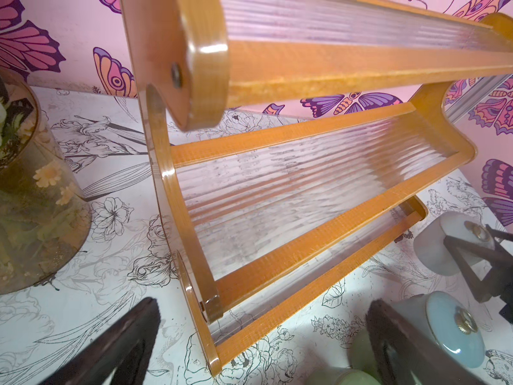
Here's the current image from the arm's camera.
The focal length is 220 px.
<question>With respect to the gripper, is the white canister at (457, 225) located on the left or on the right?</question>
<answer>Right</answer>
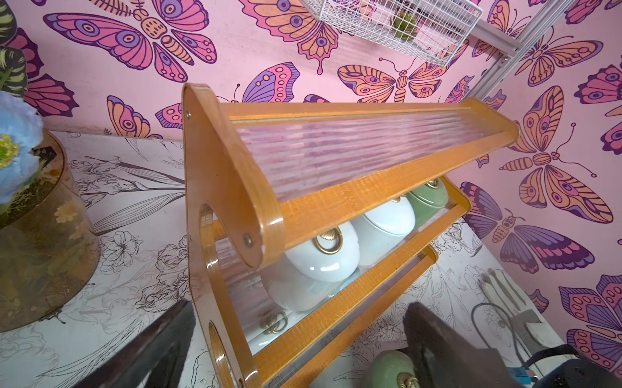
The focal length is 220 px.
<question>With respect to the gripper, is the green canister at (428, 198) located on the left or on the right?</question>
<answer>Right</answer>
